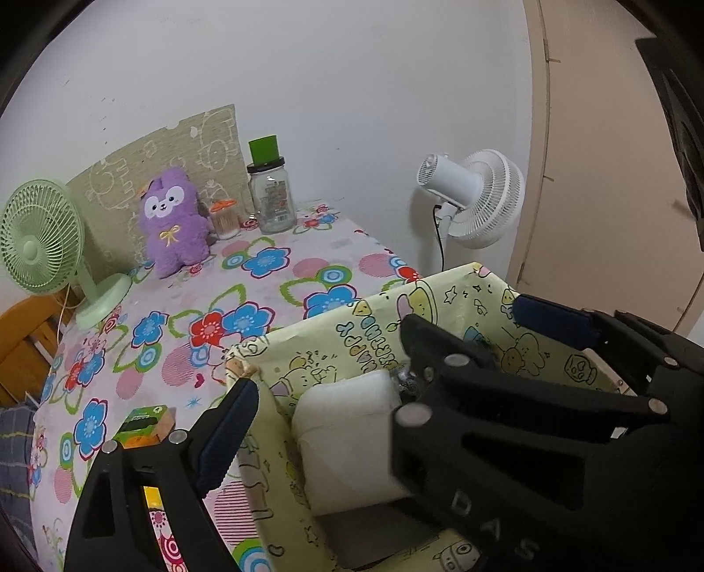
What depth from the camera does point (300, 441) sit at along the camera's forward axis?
15.3 centimetres

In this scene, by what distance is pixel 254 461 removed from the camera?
10.2 centimetres

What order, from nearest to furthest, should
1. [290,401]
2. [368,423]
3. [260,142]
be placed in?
[368,423]
[290,401]
[260,142]

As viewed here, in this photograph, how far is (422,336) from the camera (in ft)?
0.330

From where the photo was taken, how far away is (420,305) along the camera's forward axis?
189 millimetres

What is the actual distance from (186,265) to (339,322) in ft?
1.400

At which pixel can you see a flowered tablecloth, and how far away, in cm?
(176,317), 33.4 cm

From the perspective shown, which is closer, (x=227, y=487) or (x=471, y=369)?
(x=471, y=369)

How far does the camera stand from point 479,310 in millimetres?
201

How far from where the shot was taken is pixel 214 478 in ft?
0.217

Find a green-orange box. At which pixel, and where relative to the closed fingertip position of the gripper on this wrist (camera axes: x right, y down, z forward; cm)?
[148, 425], offset (-18.5, 7.1, 4.3)

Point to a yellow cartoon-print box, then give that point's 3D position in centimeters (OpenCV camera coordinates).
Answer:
[352, 326], at (-0.1, 1.2, 17.2)

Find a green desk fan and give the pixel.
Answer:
[40,247]

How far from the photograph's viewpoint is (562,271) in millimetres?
869

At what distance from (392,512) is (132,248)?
0.699m

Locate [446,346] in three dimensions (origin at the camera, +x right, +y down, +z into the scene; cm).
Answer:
(3.0, 1.3, 8.6)

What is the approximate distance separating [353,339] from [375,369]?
0.040m

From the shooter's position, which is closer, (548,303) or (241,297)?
(548,303)

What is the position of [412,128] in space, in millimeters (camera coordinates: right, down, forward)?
(158, -495, 620)

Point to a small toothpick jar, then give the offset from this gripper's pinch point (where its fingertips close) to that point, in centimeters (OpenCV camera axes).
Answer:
(225, 218), offset (-26.5, -21.7, 35.7)

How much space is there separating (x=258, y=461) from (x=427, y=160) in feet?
2.295

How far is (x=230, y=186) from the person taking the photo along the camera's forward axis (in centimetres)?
52.3

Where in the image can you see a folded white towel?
[352, 436]
